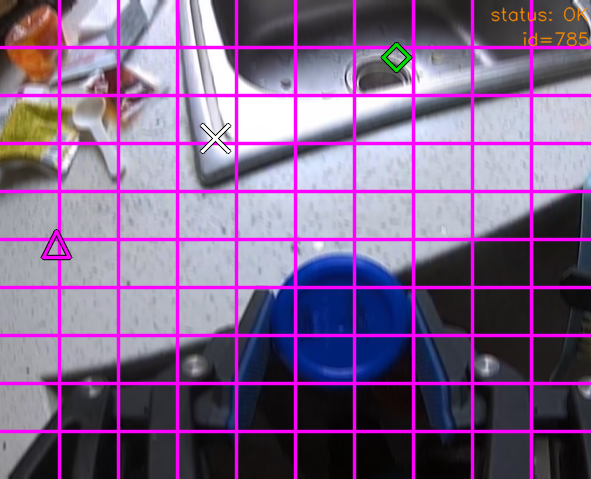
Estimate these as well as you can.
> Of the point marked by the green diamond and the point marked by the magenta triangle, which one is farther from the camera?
point marked by the green diamond
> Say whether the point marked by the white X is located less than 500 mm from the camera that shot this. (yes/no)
Yes.
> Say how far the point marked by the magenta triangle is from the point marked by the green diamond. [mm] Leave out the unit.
498
